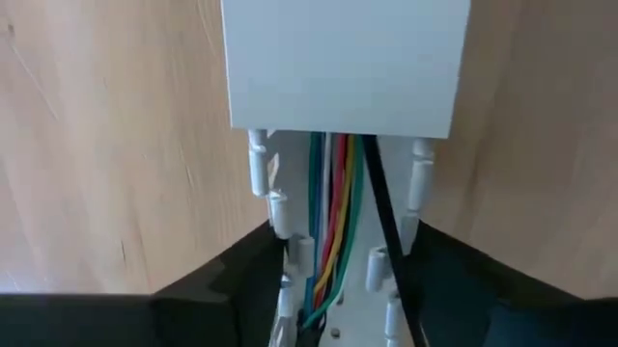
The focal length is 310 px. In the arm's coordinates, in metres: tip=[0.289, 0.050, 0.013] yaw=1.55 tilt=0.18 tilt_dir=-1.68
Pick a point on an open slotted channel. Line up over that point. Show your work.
Open slotted channel: pixel (280, 208)
Going straight down, the gripper lands at: (340, 230)
Error right in the picture ≈ -0.014 m
Error up in the picture ≈ 0.018 m
Picture right, in the arm's axes = (cos(yaw), sin(yaw)) = (cos(1.55), sin(1.55)) = (0.021, 1.000)
Picture up, in the arm's axes = (-sin(yaw), cos(yaw)) = (-1.000, 0.021)
Move = error right × picture right + error up × picture up = -0.014 × (0.021, 1.000) + 0.018 × (-1.000, 0.021) = (-0.018, -0.014) m
Target = tip + move = (0.289, 0.050) + (-0.018, -0.014) = (0.271, 0.036) m
Length of the move = √((-0.018)² + (-0.014)²) = 0.023 m
Lined up already (within 0.02 m)? 0.023 ≥ 0.02, so no
